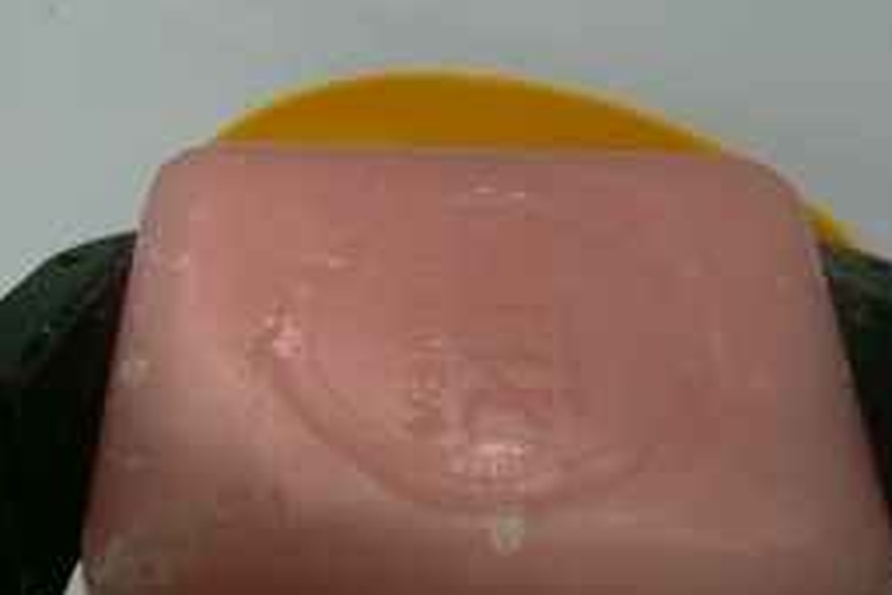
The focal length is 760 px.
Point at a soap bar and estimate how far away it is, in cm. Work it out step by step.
Pixel: (484, 418)
Opposite edges: (108, 389), (853, 399)
Span in the image = √((853 - 108)² + (399 - 389)²) = 745 px
Physical span ≈ 7.3 cm
Depth = focal length × physical span / span in the image = 760 × 7.3 / 745 = 7.4 cm
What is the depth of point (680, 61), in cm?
19.4
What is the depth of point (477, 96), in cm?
14.0
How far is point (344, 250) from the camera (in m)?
0.08
